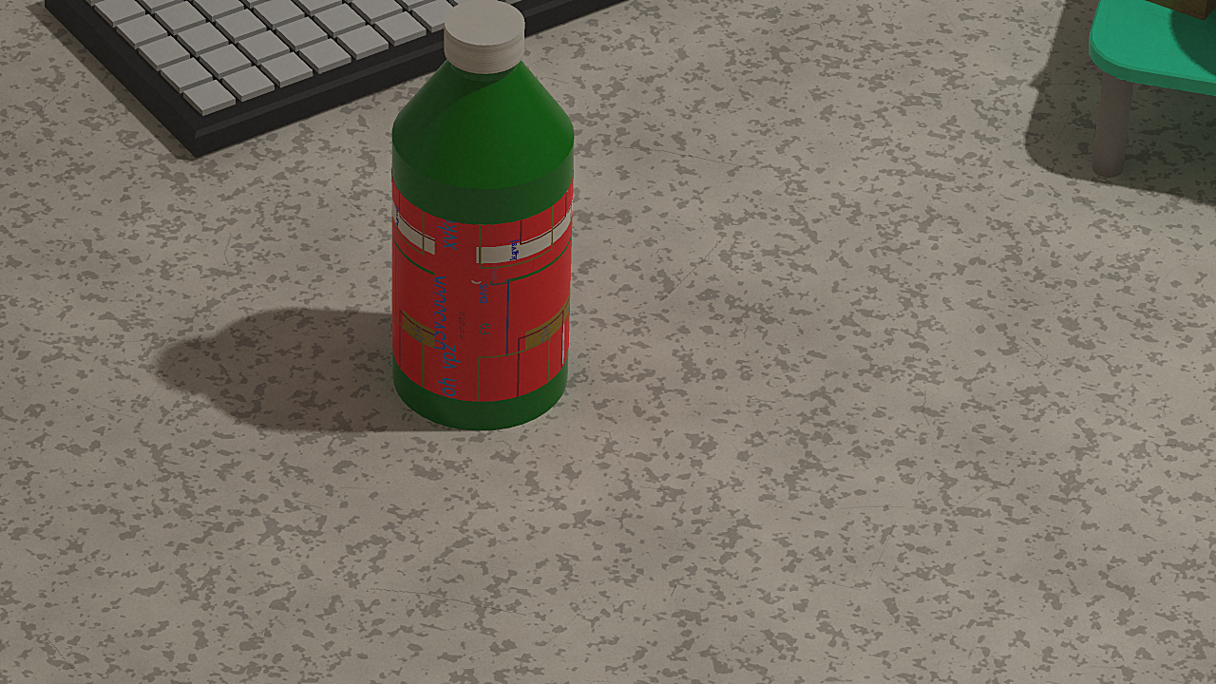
- Where along the depth axis is the spot at column 826, row 683, counting from the camera?
[A] 1.67 m
[B] 5.37 m
[C] 3.00 m
[D] 9.63 m
- A
- Quick one: depth of the spot at column 537, row 63?
[A] 1.28 m
[B] 1.97 m
[C] 3.03 m
[D] 0.83 m
- B
- Compared with the spot at column 279, row 546, is the spot at column 776, row 11 farther from the camera?
[A] Yes
[B] No
- A
